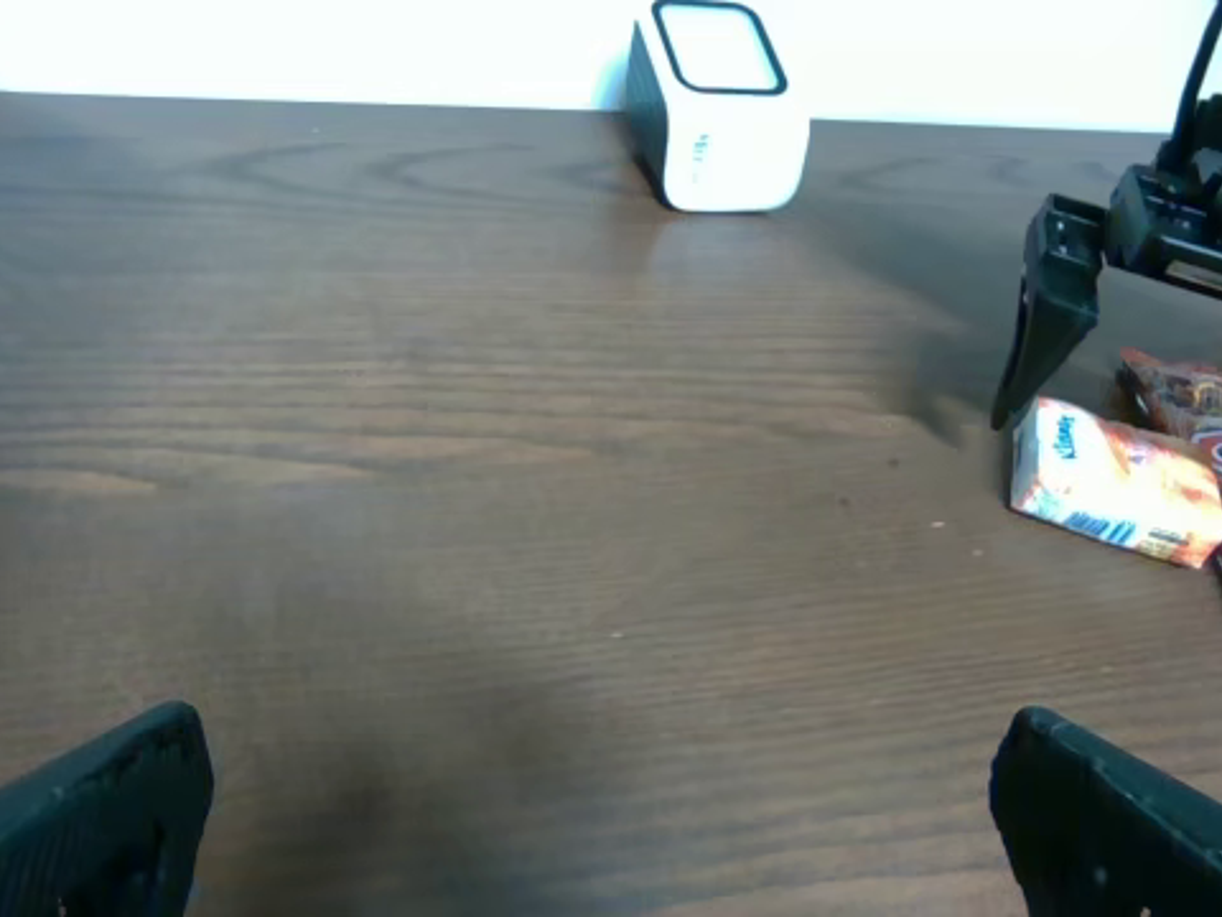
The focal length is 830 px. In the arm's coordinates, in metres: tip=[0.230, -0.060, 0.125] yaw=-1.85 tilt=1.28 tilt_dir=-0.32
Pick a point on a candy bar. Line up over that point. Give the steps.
Candy bar: at (1113, 480)
Spot straight below the gripper: below the picture
Error right in the picture ≈ 0.221 m
Error up in the picture ≈ 0.185 m
Picture right, in the arm's axes = (cos(yaw), sin(yaw)) = (cos(-1.85), sin(-1.85)) = (-0.276, -0.961)
Picture up, in the arm's axes = (-sin(yaw), cos(yaw)) = (0.961, -0.276)
Move = error right × picture right + error up × picture up = 0.221 × (-0.276, -0.961) + 0.185 × (0.961, -0.276) = (0.117, -0.263) m
Target = tip + move = (0.230, -0.060) + (0.117, -0.263) = (0.347, -0.323) m
Length of the move = √(0.117² + (-0.263)²) = 0.288 m
Lined up before moving (within 0.02 m)? 0.288 ≥ 0.02, so no
